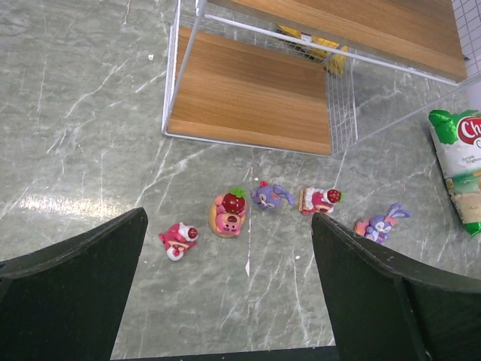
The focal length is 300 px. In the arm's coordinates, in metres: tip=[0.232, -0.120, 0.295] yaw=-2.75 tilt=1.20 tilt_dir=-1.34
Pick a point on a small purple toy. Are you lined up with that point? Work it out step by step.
Small purple toy: at (267, 197)
Where the gripper would land if lowered straight down: (156, 247)
Error right in the image ≈ 0.144 m
Error up in the image ≈ 0.075 m
Image right, in the arm's axes = (cos(yaw), sin(yaw)) = (cos(-2.75), sin(-2.75)) = (-0.924, -0.382)
Image up, in the arm's axes = (-sin(yaw), cos(yaw)) = (0.382, -0.924)
Move = error right * image right + error up * image up = 0.144 * (-0.924, -0.382) + 0.075 * (0.382, -0.924) = (-0.104, -0.124) m
Goal = tip + move = (0.232, -0.120) + (-0.104, -0.124) = (0.128, -0.244) m
Length of the move = sqrt((-0.104)^2 + (-0.124)^2) = 0.162 m
Lined up (within 0.02 m)? 0.162 >= 0.02, so no
